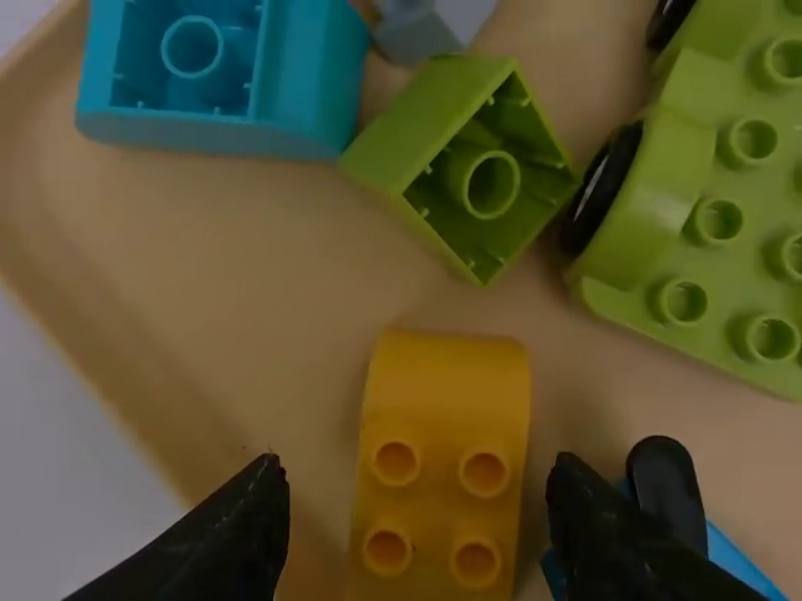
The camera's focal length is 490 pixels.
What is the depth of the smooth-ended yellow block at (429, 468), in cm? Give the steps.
Real size: about 3.1 cm
Edges: (358, 462), (523, 477)
Size in pixels = sqrt((523 - 358)^2 + (477 - 462)^2) = 166 px
Depth = focal length * real size / size in pixels = 490 * 3.1 / 166 = 9.2 cm
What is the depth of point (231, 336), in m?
0.118
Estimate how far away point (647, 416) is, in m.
0.109
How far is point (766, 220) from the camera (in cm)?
8.9
